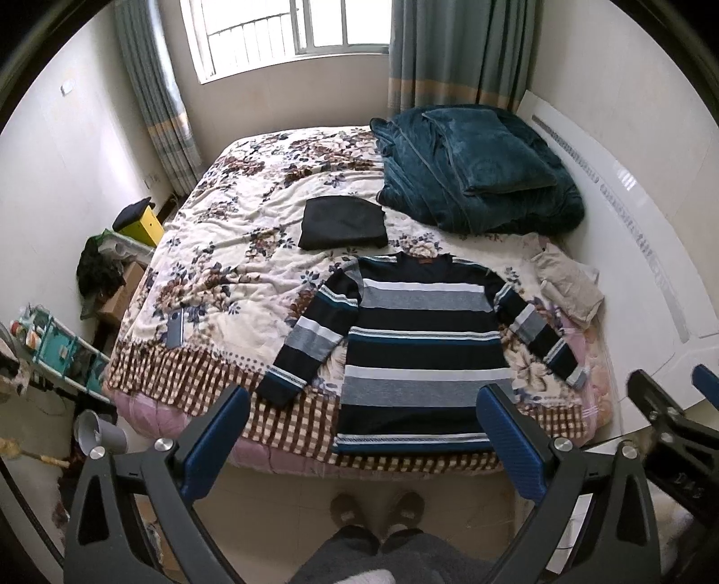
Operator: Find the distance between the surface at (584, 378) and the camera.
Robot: 70.0 cm
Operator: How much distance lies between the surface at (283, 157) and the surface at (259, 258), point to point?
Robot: 81.8 cm
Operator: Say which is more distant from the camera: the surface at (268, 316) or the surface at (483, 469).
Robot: The surface at (268, 316)
